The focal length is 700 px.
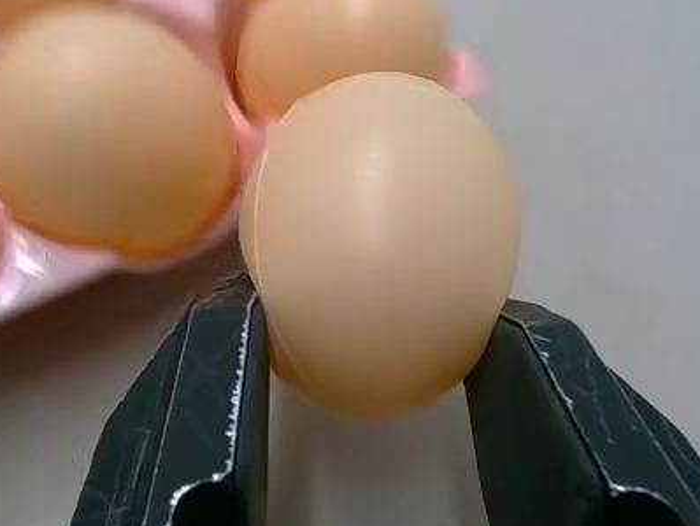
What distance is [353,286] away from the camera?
7.9cm

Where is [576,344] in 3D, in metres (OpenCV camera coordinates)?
(0.025, 0.009, 0.079)

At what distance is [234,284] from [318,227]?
0.019m

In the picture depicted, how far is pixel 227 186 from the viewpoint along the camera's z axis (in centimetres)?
11.1

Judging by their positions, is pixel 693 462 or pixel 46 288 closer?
pixel 693 462

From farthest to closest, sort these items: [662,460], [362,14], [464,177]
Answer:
1. [362,14]
2. [464,177]
3. [662,460]

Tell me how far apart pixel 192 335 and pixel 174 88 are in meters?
0.044

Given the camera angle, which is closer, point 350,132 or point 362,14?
point 350,132

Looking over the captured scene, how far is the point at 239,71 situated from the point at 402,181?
0.060 m

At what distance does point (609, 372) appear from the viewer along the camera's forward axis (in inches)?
2.92

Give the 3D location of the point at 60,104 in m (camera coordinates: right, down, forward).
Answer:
(-0.043, -0.023, 0.100)

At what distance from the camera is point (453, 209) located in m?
0.084

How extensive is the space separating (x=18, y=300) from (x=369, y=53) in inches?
2.74

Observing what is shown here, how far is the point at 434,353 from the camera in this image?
8.2 cm

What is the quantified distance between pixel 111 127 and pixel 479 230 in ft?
0.177

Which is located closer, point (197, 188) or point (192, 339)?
point (192, 339)

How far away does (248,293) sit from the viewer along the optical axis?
0.291 ft

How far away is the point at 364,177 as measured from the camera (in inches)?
3.26

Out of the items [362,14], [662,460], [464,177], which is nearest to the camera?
[662,460]

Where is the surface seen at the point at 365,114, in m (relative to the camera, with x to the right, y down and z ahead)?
(0.002, -0.019, 0.089)

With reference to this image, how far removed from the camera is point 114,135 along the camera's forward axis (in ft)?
0.322

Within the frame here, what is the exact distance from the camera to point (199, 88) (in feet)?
0.351

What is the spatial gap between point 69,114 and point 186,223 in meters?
0.023
